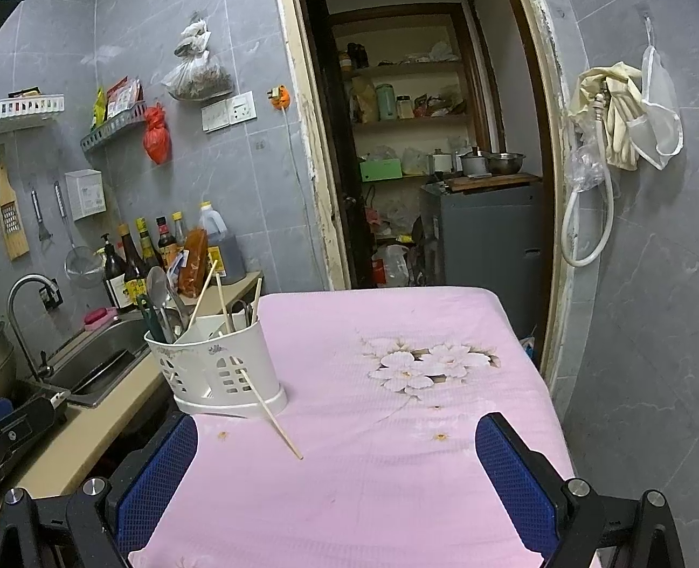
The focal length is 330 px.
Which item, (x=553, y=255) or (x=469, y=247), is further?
(x=469, y=247)

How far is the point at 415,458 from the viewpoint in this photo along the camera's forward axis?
30.4 cm

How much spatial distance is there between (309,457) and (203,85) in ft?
3.035

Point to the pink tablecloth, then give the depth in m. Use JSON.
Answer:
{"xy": [385, 496], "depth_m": 0.266}

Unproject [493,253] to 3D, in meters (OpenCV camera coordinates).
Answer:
(0.586, -0.136, 1.257)

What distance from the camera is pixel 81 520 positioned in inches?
1.56

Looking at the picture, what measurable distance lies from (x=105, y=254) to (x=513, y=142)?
6.367 feet

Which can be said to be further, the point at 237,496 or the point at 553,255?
the point at 553,255

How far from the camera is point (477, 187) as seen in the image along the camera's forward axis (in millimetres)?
1204

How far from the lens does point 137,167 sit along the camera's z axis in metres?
0.929

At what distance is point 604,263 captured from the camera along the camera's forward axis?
77.8 cm

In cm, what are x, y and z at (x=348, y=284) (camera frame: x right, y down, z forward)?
(-0.2, 0.1, 105.2)

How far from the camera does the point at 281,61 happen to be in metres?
0.770

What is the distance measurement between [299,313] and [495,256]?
0.952m

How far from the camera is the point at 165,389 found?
0.529 metres

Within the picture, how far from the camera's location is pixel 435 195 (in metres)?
1.281

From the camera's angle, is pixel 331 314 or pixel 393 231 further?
pixel 393 231

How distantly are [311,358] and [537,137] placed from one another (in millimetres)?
1367
